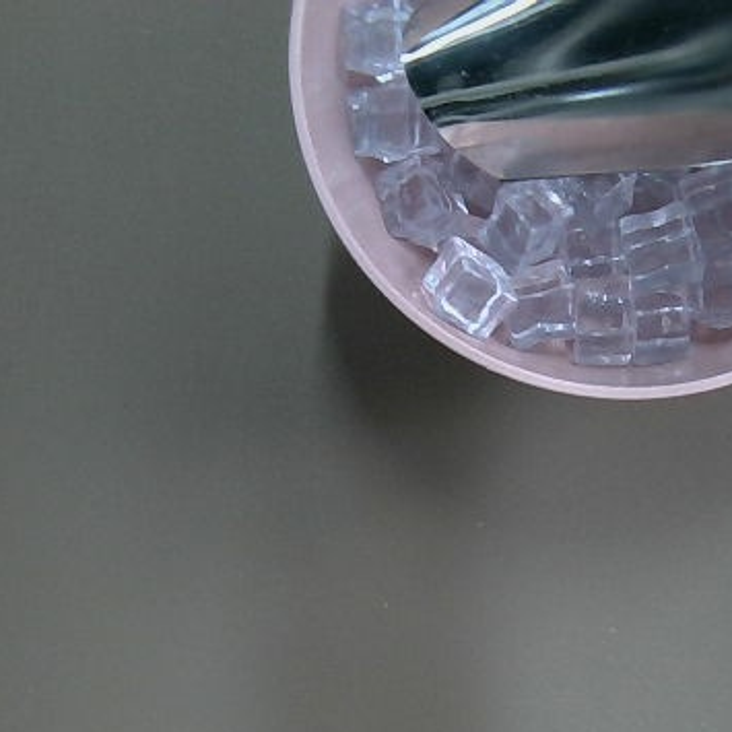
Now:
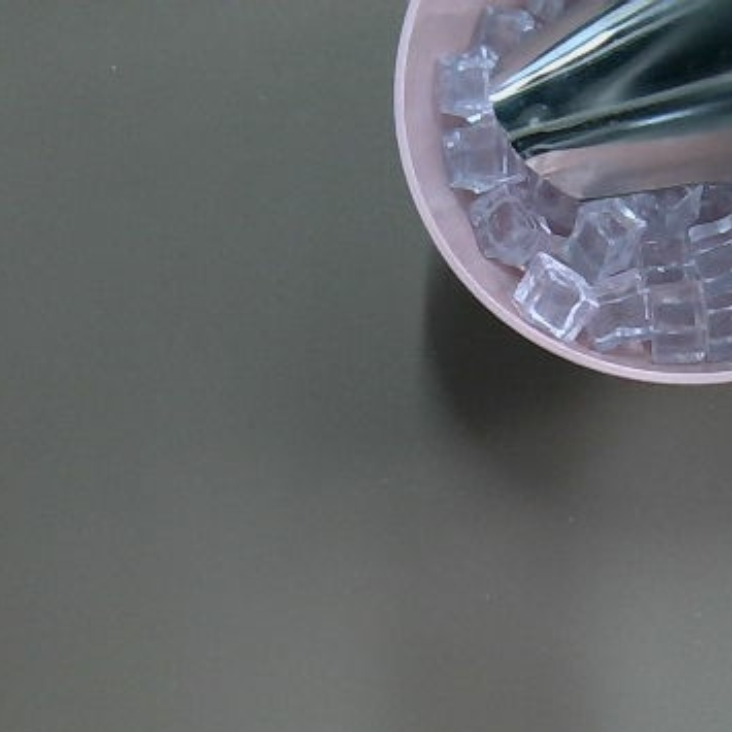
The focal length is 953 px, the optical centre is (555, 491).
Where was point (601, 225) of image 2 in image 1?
[522, 210]
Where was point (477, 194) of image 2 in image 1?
[386, 164]
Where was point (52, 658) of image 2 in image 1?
out of view
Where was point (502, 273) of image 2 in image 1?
[411, 255]
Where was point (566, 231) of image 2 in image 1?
[484, 213]
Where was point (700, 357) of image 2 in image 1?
[626, 360]
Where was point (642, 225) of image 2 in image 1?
[568, 212]
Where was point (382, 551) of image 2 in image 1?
[270, 553]
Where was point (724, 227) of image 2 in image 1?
[658, 221]
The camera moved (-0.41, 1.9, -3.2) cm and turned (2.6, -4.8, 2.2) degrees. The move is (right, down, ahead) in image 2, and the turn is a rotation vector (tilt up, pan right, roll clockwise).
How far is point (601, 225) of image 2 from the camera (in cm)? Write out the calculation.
Match in image 1: (522, 210)
Lens distortion: small
Without the rotation = (522, 210) rotated by (-2.6, 4.8, -2.2) degrees = (592, 256)
Parallax in y = 256 - 225 = 31 px
Pixels from centre = 256 - 491 = -235 px
Depth = (focal length × move down - pixels from centre × move ahead) / parallax = (953 × 1.9 - (-235) × (-3.2)) / 31 = (1810.7 - 752) / 31 = 1058.7 / 31 = 34.2 cm
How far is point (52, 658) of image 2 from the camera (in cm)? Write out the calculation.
Match in image 1: out of view, so can't triangulate
Depth ≈ 42.4 cm
